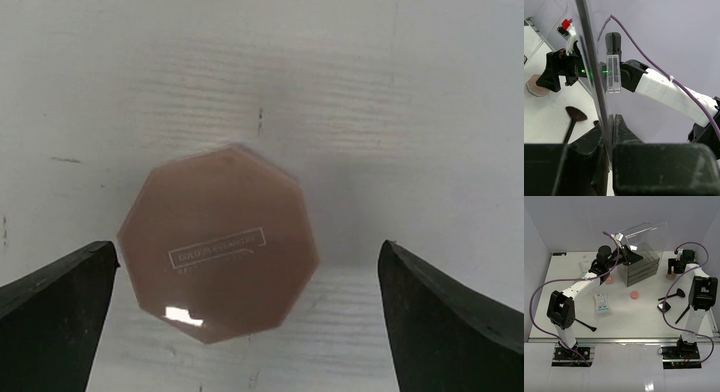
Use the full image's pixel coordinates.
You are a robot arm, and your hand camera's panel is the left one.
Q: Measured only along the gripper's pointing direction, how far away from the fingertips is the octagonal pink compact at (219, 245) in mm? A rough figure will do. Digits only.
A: 9
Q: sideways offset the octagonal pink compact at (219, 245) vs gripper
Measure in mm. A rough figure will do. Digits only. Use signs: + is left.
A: 9
